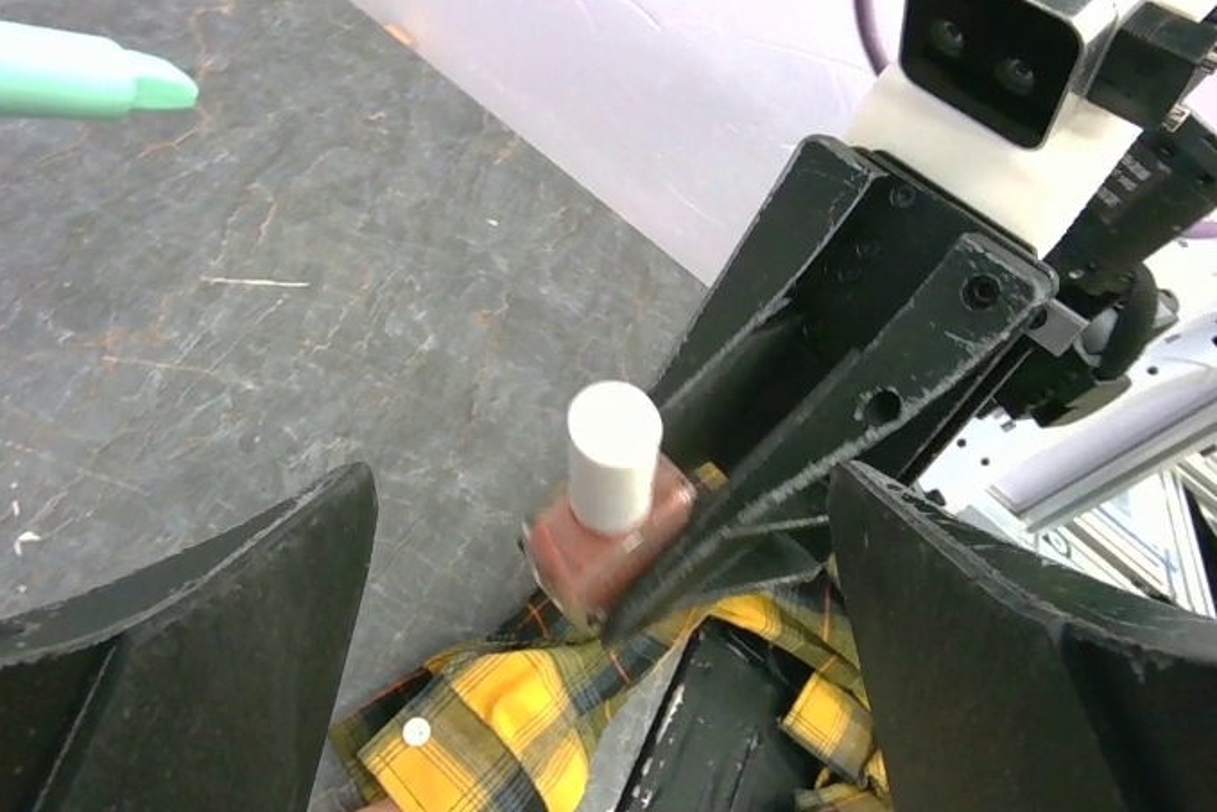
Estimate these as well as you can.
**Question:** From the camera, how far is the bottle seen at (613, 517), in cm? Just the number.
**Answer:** 14.8

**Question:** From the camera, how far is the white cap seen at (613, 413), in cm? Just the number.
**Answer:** 13.2

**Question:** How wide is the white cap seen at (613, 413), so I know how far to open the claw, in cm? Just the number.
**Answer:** 1.5

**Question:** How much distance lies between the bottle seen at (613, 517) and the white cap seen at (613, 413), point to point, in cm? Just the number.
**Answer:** 2.6

